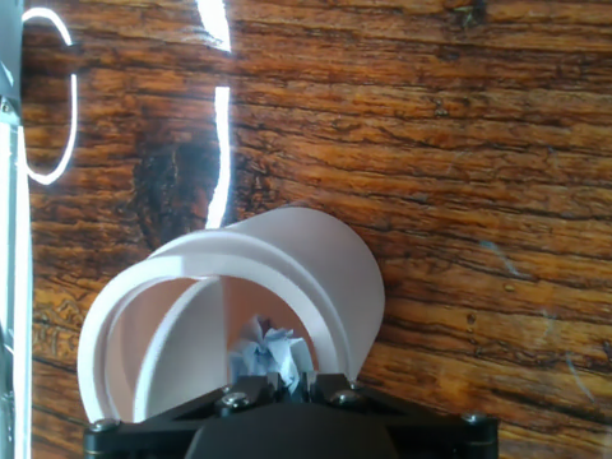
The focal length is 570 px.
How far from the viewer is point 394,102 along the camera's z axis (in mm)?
387

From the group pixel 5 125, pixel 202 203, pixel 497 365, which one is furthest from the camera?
pixel 5 125

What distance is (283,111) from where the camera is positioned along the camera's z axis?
1.346 feet

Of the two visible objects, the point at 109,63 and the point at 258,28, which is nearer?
the point at 258,28

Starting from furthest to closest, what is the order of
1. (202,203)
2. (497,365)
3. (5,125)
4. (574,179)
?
1. (5,125)
2. (202,203)
3. (497,365)
4. (574,179)

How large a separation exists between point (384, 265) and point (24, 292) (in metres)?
0.320

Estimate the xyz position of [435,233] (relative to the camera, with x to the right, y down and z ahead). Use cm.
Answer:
(8.8, 0.3, 39.4)

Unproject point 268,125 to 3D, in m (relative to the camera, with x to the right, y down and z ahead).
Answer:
(-0.027, -0.075, 0.415)

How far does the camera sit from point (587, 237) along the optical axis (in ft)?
1.204

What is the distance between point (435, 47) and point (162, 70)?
0.200 meters

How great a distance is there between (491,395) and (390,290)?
9.9 cm

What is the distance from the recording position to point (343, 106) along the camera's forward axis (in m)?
0.397

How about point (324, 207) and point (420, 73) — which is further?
point (324, 207)

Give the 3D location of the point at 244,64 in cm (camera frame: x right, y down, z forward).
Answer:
(-4.4, -11.8, 41.2)

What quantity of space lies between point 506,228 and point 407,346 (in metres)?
0.108

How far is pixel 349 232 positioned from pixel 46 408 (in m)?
0.335

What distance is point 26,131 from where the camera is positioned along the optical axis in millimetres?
474

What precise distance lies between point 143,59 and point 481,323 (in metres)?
0.312

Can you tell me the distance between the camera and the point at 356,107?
0.395 meters

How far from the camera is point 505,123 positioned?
37.0cm

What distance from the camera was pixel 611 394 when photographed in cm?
37.9

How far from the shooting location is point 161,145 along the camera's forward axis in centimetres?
44.3

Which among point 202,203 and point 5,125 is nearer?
point 202,203
